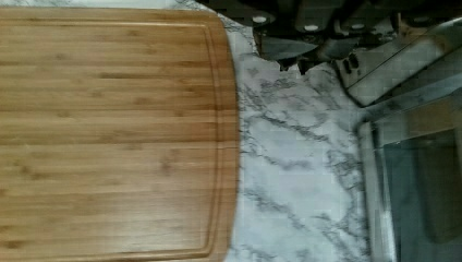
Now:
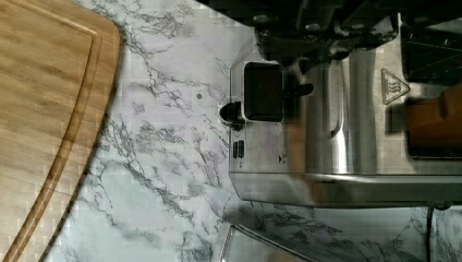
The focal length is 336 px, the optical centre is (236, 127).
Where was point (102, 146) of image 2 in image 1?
[240, 109]
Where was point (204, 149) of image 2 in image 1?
[314, 84]
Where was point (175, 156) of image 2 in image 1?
[295, 97]
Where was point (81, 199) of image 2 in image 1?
[242, 151]
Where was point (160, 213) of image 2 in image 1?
[303, 143]
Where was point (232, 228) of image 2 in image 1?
[373, 121]
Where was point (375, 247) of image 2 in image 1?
out of view
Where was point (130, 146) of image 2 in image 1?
[259, 102]
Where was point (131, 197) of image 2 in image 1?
[276, 138]
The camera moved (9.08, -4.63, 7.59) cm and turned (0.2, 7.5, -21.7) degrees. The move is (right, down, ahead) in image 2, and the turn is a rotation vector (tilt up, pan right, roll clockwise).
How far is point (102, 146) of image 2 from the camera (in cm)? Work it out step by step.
In image 1: (240, 109)
Lens distortion: small
Without the rotation = (240, 109) rotated by (-0.2, -7.5, 21.7) degrees = (203, 105)
Shift in x = 203 - 102 = 101 px
Pixels from centre = 203 - 236 = -33 px
Depth = (focal length × move right - pixels from centre × move ahead) / shift = (336 × 9.08 - (-33) × 7.59) / 101 = (3050.88 - (-250.47)) / 101 = 3301.35 / 101 = 32.7 cm
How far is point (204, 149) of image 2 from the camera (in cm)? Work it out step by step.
In image 1: (314, 84)
Lens distortion: small
Without the rotation = (314, 84) rotated by (-0.2, -7.5, 21.7) degrees = (280, 109)
Shift in x = 280 - 204 = 76 px
Pixels from centre = 280 - 236 = 44 px
Depth = (focal length × move right - pixels from centre × move ahead) / shift = (336 × 9.08 - 44 × 7.59) / 76 = (3050.88 - 333.96) / 76 = 2716.92 / 76 = 35.7 cm
